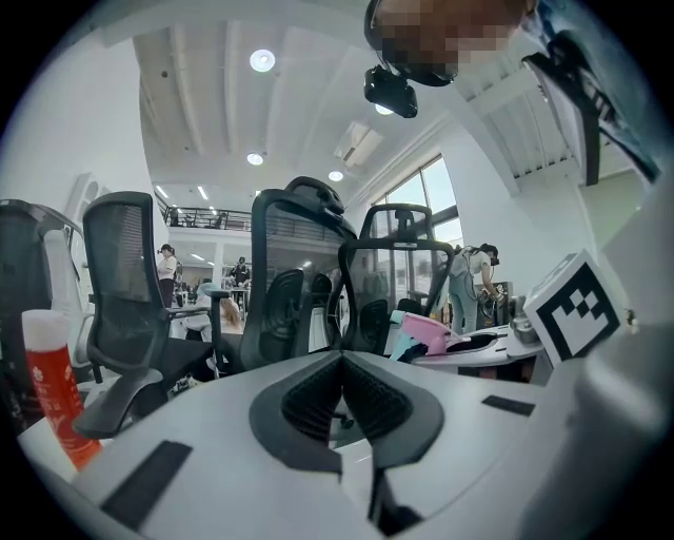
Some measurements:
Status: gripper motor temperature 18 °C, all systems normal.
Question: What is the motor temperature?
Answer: The gripper motor temperature is 18 °C.

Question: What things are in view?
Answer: In view are mesh office chairs, a red can-like container with a white top, a pink object, a box with a printed marker, people, windows and a black-and-grey gripper.

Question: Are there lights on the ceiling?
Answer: Yes, there are round lights on the ceiling.

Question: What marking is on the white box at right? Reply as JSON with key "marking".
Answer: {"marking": "black and white square fiducial pattern"}

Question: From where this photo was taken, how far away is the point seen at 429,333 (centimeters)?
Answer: about 16 centimetres

